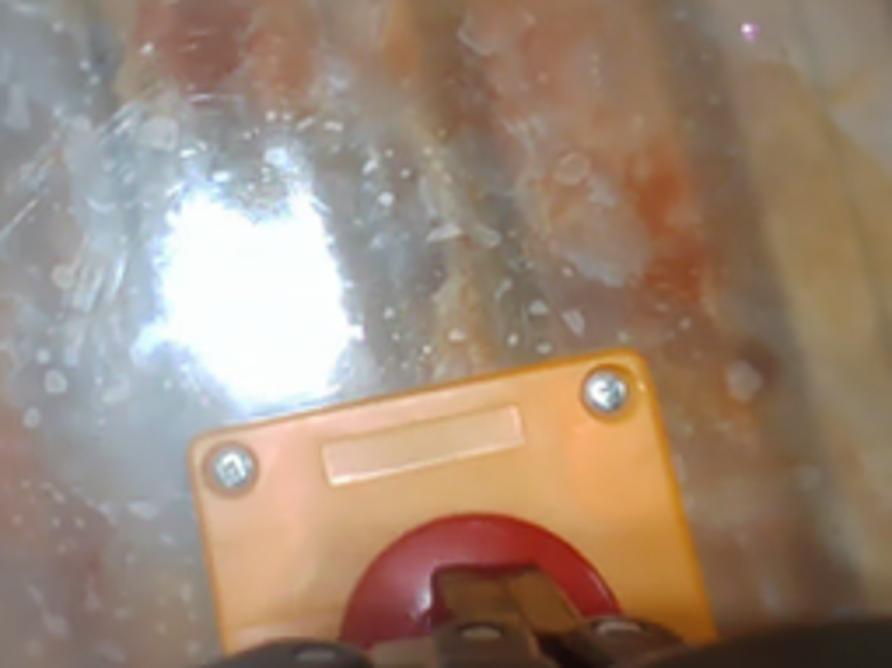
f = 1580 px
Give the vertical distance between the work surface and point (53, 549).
It's 0.0 cm up.
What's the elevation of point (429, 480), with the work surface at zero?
It's 6.5 cm up.
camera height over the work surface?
It's 30.7 cm up.
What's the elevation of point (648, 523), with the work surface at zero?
It's 6.5 cm up.
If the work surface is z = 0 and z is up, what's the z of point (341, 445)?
Its height is 6.5 cm.
